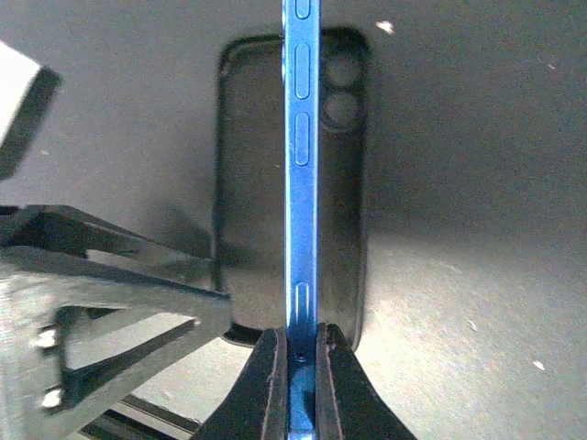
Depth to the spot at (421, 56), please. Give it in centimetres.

15.3 cm

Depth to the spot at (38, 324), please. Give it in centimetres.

10.6 cm

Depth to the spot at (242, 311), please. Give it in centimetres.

19.2 cm

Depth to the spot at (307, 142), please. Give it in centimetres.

7.8 cm

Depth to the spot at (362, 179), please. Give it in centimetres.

16.6 cm

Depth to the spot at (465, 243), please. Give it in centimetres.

15.6 cm

